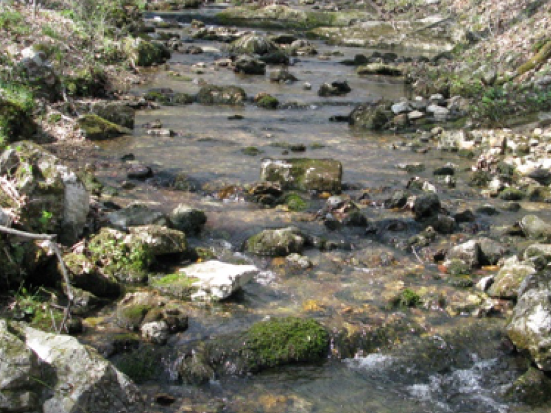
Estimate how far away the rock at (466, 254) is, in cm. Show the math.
Edge pixels: (446, 253), (482, 253)
Actual size: about 39.7 cm
Size in pixels = 482 - 446 = 36 px
Focal length: about 720 px
Distance = focal length * actual size / size in pixels = 720 * 39.7 / 36 = 794.0 cm
